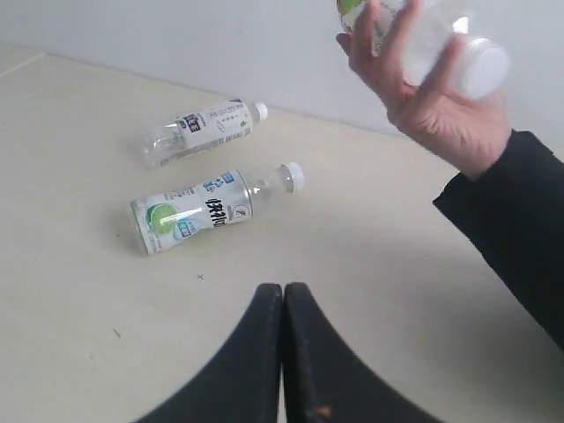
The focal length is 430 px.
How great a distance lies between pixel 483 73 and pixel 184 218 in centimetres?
36.2

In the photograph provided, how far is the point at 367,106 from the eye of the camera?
0.695m

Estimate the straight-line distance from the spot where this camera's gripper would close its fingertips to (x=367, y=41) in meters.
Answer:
0.235

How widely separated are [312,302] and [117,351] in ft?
1.343

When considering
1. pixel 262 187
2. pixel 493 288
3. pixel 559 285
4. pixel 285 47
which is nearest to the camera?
pixel 559 285

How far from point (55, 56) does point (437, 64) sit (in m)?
0.925

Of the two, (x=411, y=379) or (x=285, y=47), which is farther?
(x=285, y=47)

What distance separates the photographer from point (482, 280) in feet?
1.650

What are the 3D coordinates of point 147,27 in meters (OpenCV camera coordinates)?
(-0.237, -0.299, 0.780)

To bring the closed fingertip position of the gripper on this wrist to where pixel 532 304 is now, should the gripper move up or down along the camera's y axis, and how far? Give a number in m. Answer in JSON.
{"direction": "down", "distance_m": 0.051}

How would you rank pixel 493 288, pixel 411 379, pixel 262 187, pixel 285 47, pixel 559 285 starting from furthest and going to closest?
pixel 285 47, pixel 262 187, pixel 493 288, pixel 411 379, pixel 559 285

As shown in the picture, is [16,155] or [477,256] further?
[16,155]

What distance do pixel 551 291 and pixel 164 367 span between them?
1.142 ft

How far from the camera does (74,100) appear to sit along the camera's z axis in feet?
2.686

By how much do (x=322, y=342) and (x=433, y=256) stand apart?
480mm

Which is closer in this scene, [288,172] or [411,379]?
[411,379]

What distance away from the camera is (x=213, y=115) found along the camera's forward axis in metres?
0.663

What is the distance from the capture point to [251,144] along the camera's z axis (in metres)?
0.705

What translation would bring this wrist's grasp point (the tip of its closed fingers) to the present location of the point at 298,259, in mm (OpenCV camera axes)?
(20, 45, 410)

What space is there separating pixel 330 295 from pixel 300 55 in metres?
0.387

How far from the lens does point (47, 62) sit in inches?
36.79

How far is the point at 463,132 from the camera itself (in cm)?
30.5

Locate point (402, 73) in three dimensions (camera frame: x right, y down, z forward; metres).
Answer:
(0.082, -0.082, 0.293)

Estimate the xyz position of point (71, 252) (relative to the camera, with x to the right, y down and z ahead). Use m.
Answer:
(-0.262, 0.072, 0.549)

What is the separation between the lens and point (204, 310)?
481mm

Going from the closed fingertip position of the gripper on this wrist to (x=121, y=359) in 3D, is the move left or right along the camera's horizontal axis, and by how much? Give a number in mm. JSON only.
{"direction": "left", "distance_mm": 162}

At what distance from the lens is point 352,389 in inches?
2.74
